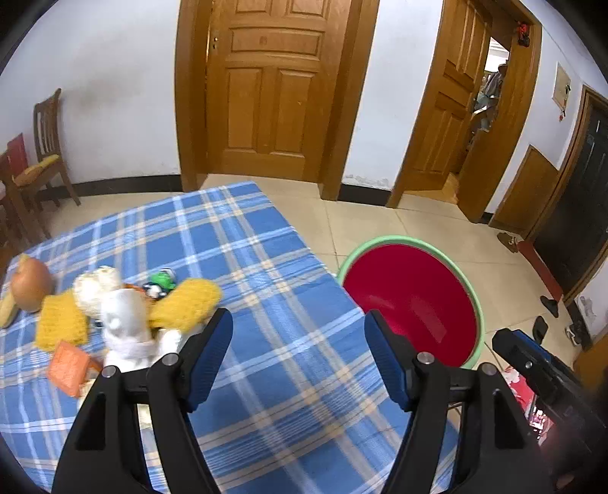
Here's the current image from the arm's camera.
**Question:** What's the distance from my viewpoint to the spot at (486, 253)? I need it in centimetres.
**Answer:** I'd say 131.7 cm.

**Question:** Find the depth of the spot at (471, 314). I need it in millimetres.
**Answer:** Estimated at 287 mm.

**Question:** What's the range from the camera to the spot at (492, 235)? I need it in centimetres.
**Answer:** About 153.3 cm from the camera.

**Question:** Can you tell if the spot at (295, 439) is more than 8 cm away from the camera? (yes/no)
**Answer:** yes

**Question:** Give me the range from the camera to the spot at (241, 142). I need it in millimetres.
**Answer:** The depth is 1361 mm.

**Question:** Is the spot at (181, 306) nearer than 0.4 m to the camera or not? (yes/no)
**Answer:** yes

